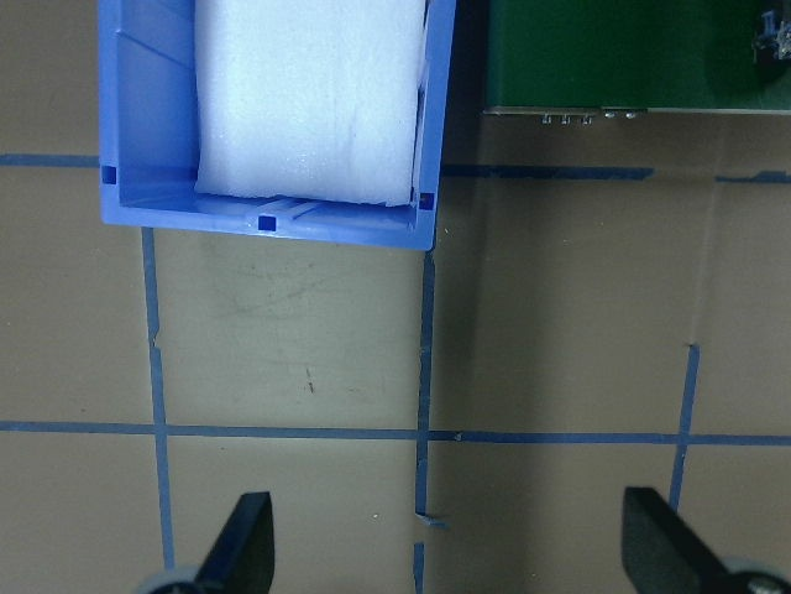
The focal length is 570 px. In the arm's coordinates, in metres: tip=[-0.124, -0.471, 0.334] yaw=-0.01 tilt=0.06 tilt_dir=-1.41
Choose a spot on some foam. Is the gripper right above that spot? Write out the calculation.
Foam: pixel (309, 83)
Where the gripper would land: (411, 298)
Gap right in the picture ≈ -0.074 m
Gap up in the picture ≈ 0.171 m
Picture right, in the arm's axes = (cos(yaw), sin(yaw)) = (cos(-0.01), sin(-0.01)) = (1.000, -0.010)
Picture up, in the arm's axes = (-sin(yaw), cos(yaw)) = (0.010, 1.000)
Move = gap right · picture right + gap up · picture up = -0.074 · (1.000, -0.010) + 0.171 · (0.010, 1.000) = (-0.072, 0.172) m
New position = tip + move = (-0.124, -0.471) + (-0.072, 0.172) = (-0.196, -0.299) m
Length of the move = √((-0.072)² + 0.172²) = 0.186 m
Lined up (within 0.02 m)? 0.186 ≥ 0.02, so no
